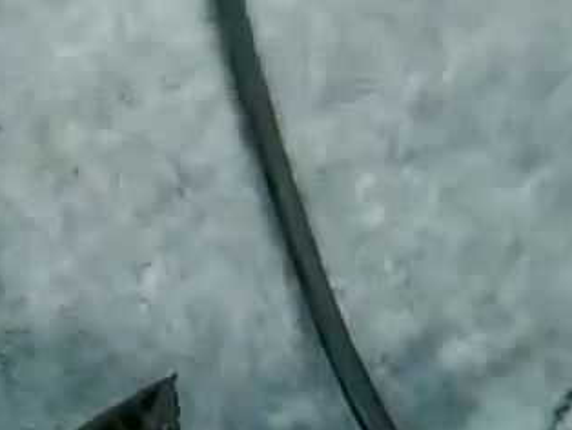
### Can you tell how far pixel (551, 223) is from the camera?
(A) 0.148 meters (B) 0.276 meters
A

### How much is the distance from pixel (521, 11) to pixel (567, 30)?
0.008 meters.

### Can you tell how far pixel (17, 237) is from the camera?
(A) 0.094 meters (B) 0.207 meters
B

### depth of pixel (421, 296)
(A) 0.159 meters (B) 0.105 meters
A

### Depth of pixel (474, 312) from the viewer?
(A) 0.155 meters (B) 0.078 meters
A

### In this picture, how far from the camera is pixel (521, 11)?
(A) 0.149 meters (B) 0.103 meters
A

